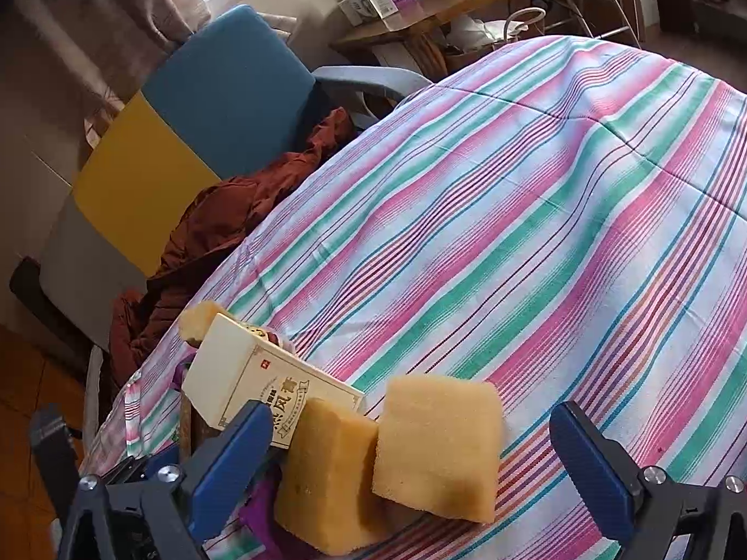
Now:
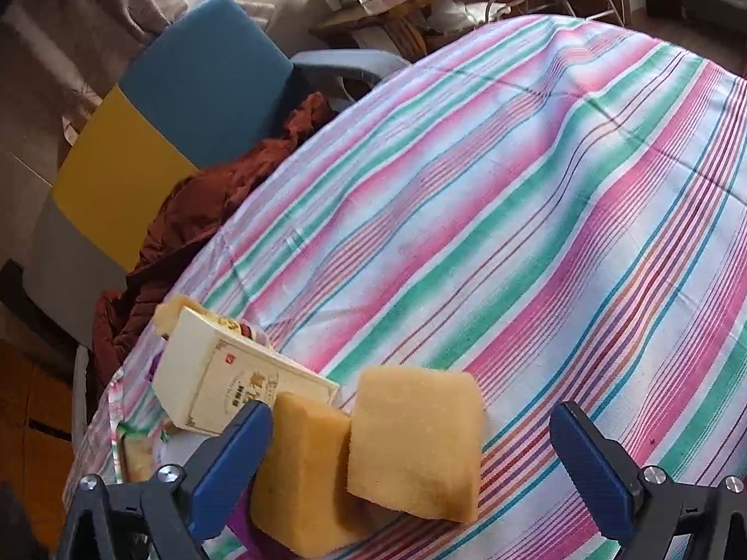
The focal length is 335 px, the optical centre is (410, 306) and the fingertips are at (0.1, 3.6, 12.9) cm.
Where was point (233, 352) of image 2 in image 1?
[269, 358]
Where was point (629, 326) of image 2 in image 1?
[640, 340]
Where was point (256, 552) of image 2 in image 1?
[275, 551]
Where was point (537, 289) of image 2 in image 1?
[555, 306]
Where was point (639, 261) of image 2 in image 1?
[650, 280]
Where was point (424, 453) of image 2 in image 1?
[446, 459]
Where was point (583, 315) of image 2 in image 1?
[597, 331]
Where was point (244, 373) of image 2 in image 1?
[277, 379]
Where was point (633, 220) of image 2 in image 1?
[645, 241]
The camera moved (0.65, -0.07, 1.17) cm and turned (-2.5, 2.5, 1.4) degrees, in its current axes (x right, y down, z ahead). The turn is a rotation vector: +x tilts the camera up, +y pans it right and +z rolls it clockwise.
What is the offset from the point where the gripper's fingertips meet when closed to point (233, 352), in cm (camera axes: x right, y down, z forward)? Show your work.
In image 1: (269, 358)
Lens distortion: too large to triangulate
Estimated depth ≈ 14.1 cm
Right of the camera ≈ -8.3 cm
Down from the camera ≈ 2.2 cm
From the fingertips = (right, down, depth) − fingertips = (-8.3, 2.2, 14.1) − (0.1, 3.6, 12.9) = (-8.4, -1.4, 1.2) cm
Between the fingers? no
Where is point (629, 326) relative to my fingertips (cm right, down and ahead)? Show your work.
In image 1: (640, 340)
Lens distortion: too large to triangulate
Estimated depth ≈ 13.9 cm
Right of the camera ≈ 10.8 cm
Down from the camera ≈ 1.0 cm
From the fingertips = (right, down, depth) − fingertips = (10.8, 1.0, 13.9) − (0.1, 3.6, 12.9) = (10.7, -2.6, 1.0) cm
Between the fingers? no
